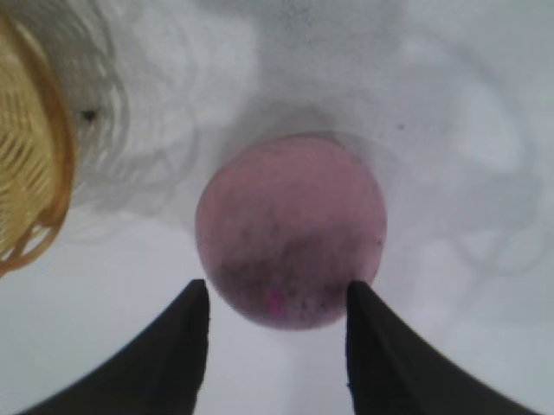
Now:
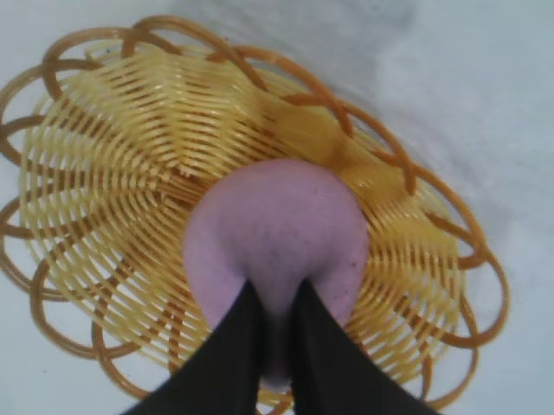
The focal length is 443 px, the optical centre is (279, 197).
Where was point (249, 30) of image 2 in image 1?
out of view
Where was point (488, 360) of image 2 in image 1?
[202, 162]
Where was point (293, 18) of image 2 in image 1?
out of view
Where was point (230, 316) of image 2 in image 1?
on the gripper
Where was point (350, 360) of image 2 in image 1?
on the gripper
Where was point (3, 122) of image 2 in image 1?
out of view
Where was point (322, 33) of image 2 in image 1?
out of view
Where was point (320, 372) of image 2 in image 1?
on the gripper
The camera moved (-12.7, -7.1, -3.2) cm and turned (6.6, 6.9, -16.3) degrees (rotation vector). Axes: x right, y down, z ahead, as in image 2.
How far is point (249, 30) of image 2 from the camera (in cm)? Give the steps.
Same point in image 1: out of view, so can't triangulate
Depth by eye ≈ 14.9 cm
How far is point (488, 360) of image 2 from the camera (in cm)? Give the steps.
Same point in image 1: (202, 162)
Lens distortion: small
Corrected for the turn = (202, 162) rotated by (-6.6, -6.9, 16.3) degrees = (153, 184)
Shift in x = 153 - 488 = -335 px
Pixels from centre = 153 - 279 = -126 px
Depth = (focal length * move right - pixels from centre * move ahead) / shift = (443 * (-12.7) - (-126) * (-3.2)) / (-335) = (-5626.1 - 403.2) / (-335) = -6029.3 / (-335) = 18.0 cm
